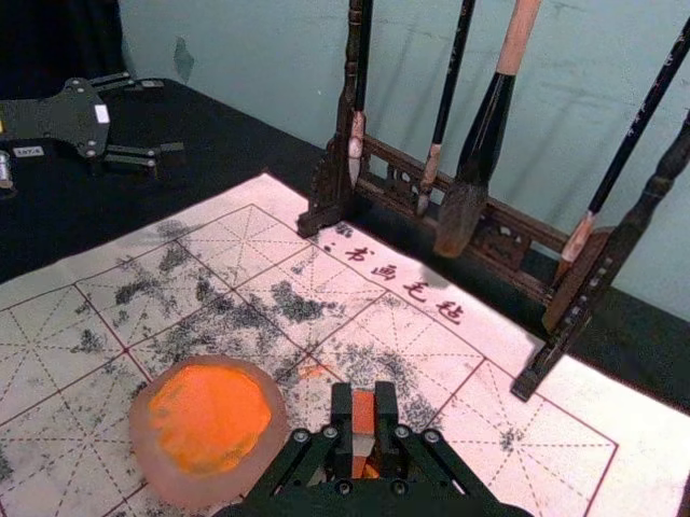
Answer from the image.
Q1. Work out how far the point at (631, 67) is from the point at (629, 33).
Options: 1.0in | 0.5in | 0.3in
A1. 1.0in

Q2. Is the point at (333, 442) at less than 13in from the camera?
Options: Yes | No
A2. Yes

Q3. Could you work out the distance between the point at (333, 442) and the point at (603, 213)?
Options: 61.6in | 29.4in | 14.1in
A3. 14.1in

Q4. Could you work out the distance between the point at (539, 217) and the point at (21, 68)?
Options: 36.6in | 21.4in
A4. 36.6in

